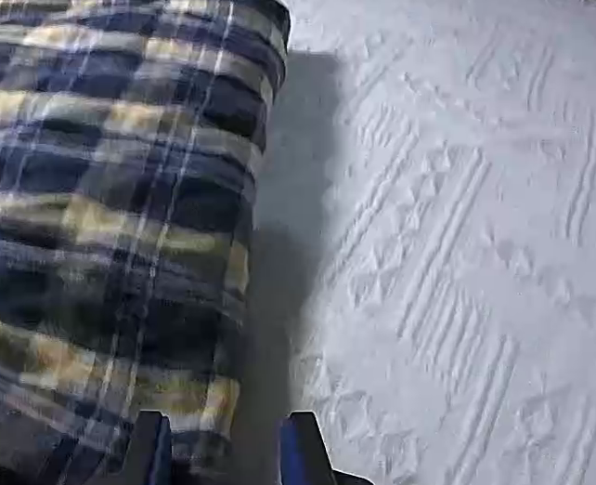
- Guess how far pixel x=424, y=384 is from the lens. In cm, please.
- Approximately 16.5 cm.
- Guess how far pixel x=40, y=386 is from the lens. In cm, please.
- Approximately 13.2 cm.
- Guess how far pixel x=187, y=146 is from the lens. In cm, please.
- Approximately 18.7 cm.
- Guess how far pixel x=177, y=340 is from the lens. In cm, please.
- Approximately 15.0 cm.
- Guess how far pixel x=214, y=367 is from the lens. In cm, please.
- Approximately 14.8 cm.
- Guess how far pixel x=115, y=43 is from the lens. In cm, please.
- Approximately 21.2 cm.
